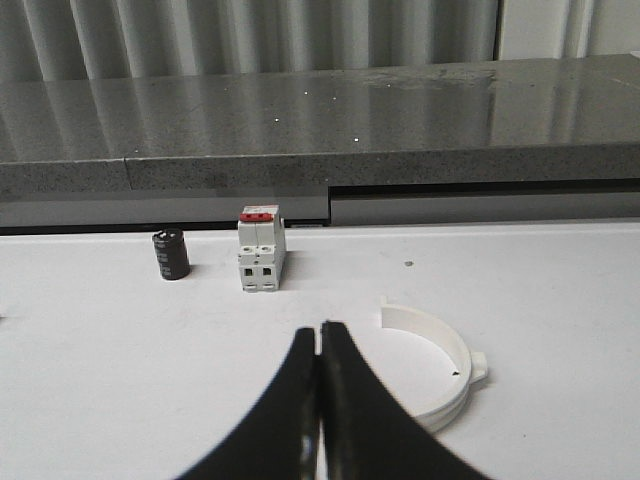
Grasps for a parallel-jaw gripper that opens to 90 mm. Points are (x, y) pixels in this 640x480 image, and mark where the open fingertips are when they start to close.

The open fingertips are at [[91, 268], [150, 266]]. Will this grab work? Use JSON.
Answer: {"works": false, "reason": "finger_hits_object"}

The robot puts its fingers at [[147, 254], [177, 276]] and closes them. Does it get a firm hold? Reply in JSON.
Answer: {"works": true}

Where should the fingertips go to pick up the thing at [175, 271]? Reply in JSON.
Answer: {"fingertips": [[147, 266], [198, 255]]}

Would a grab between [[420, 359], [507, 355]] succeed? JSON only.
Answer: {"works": true}

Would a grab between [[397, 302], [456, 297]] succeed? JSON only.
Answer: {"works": false, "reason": "misses"}

